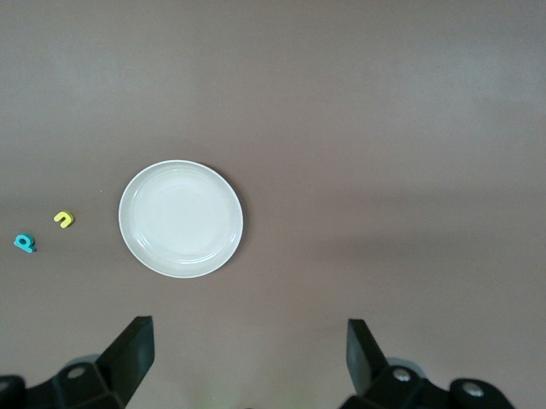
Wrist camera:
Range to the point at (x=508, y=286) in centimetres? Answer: 60.4cm, roughly.
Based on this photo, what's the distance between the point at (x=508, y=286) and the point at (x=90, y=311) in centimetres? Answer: That's roughly 76.8cm.
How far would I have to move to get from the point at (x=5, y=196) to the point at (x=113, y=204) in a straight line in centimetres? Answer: Close to 17.6cm.
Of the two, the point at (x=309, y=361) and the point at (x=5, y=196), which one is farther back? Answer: That would be the point at (x=309, y=361).
